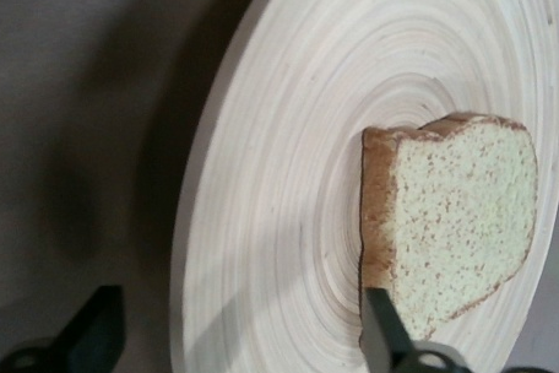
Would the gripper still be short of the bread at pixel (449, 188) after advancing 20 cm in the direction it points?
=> no
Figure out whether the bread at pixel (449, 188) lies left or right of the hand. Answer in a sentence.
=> To center on the bread at pixel (449, 188), the arm must translate right.
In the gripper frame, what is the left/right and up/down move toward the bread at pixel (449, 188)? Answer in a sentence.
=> The sideways and vertical offset from the gripper's axis to the bread at pixel (449, 188) is 10.2 cm right and 3.1 cm up.
